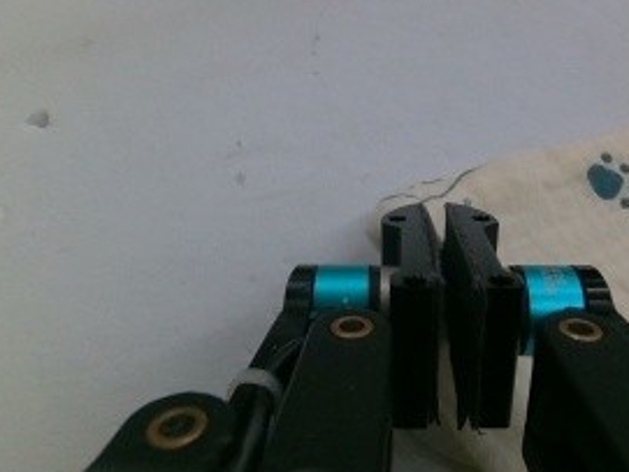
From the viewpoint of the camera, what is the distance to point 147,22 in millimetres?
175

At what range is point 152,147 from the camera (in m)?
0.145

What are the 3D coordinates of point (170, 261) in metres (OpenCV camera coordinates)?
(-0.033, 0.006, 0.125)

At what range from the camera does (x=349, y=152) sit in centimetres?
14.3

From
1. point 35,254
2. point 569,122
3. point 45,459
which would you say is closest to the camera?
point 45,459

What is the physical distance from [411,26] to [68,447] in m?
0.157

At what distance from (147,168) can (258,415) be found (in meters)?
0.095

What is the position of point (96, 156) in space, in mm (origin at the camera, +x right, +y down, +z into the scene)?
(-58, -21, 144)

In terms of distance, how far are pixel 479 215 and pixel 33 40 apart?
0.500ft

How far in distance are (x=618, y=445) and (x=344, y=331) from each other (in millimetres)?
36

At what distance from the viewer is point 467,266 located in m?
0.079

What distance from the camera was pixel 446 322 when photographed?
8.7 cm

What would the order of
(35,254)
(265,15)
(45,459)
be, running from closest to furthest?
1. (45,459)
2. (35,254)
3. (265,15)

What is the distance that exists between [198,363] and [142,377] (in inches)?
0.44

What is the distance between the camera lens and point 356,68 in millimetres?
162

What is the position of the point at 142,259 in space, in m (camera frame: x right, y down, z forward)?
(-0.040, 0.005, 0.126)

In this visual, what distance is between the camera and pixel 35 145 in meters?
0.146

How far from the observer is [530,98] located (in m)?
0.154

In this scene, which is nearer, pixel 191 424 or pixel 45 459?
pixel 191 424

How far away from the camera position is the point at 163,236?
12.9 centimetres

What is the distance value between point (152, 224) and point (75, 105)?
1.97 inches

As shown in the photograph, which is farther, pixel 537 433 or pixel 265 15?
pixel 265 15

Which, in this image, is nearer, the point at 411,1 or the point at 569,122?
the point at 569,122
